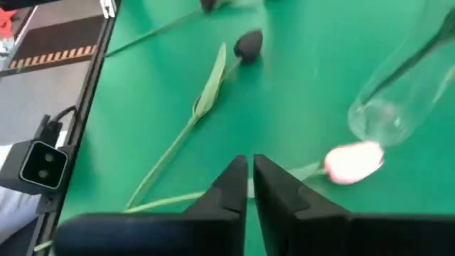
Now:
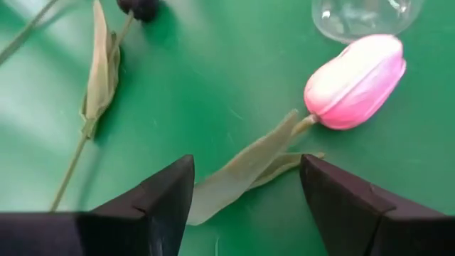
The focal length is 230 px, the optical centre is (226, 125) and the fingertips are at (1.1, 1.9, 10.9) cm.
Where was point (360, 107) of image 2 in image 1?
[352, 175]
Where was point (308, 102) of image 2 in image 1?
[327, 162]
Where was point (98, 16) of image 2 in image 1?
[222, 54]
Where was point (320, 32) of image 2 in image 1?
[348, 125]
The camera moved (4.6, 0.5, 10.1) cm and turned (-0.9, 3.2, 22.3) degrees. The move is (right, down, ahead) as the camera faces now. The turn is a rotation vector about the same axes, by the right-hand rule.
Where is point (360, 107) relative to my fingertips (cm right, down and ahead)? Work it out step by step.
In image 1: (352, 175)
Lens distortion: small, but the parallax is too slight for a reliable depth
Depth ≈ 10.4 cm
Right of the camera = (x - centre x) · depth / focal length = (360 - 226) · 10.4 / 230 = 6.1 cm
Down from the camera = (y - centre y) · depth / focal length = (107 - 125) · 10.4 / 230 = -0.8 cm
Offset = (right, down, depth) - fingertips = (6.1, -0.8, 10.4) - (1.1, 1.9, 10.9) = (5.0, -2.7, -0.5) cm
Between the fingers? no
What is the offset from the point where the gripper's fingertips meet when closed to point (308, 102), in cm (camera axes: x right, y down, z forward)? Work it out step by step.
In image 1: (327, 162)
Lens distortion: small, but the parallax is too slight for a reliable depth
Depth ≈ 11.3 cm
Right of the camera = (x - centre x) · depth / focal length = (308 - 226) · 11.3 / 230 = 4.0 cm
Down from the camera = (y - centre y) · depth / focal length = (102 - 125) · 11.3 / 230 = -1.1 cm
Offset = (right, down, depth) - fingertips = (4.0, -1.1, 11.3) - (1.1, 1.9, 10.9) = (2.9, -3.0, 0.4) cm
Between the fingers? no
